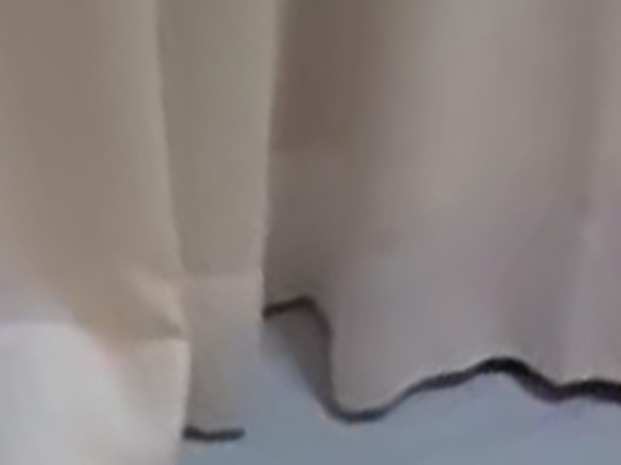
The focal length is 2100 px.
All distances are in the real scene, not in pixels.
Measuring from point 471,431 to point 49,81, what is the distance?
1.050ft

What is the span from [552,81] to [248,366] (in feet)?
0.664

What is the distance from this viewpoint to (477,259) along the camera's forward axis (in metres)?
1.069

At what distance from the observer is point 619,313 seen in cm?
104.9

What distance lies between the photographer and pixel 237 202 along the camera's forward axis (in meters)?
0.969

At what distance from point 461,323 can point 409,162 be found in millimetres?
86

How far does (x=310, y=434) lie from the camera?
1026mm

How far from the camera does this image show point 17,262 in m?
0.951

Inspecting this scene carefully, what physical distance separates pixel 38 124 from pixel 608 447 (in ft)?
1.163

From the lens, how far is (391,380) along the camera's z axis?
107.9 centimetres

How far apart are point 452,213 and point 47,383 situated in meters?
0.264

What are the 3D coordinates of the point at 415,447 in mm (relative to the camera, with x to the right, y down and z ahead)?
(51, 106, 1039)

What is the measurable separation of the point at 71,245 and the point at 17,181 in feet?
0.190

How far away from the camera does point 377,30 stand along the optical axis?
3.439 ft

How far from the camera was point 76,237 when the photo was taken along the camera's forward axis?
0.948m

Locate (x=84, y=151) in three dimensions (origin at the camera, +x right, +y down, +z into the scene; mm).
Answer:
(-97, -35, 901)

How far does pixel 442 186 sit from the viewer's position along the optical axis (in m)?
1.065

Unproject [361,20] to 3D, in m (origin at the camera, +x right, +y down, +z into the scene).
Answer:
(0.025, -0.105, 1.045)
